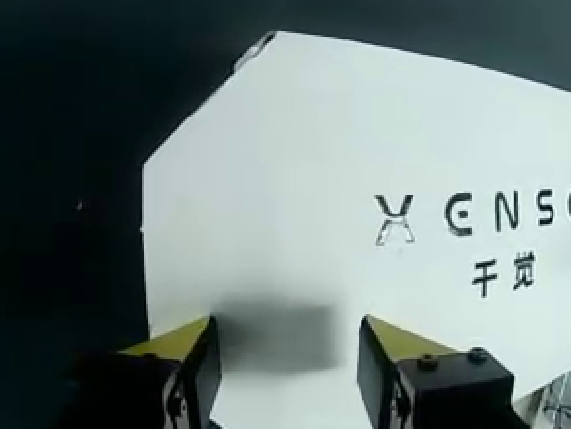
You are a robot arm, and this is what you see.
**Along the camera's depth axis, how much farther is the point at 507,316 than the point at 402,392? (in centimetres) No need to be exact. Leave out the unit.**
8

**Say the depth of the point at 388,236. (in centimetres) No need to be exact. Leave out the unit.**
14

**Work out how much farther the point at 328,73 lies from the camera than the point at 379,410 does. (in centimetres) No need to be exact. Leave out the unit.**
3

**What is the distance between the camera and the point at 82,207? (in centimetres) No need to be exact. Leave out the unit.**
14

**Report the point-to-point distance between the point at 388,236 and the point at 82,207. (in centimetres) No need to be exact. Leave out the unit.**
11

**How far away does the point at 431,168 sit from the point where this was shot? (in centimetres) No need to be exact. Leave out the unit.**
14

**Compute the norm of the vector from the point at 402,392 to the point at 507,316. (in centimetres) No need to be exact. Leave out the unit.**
11

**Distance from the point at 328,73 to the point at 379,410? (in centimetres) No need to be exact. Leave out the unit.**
10

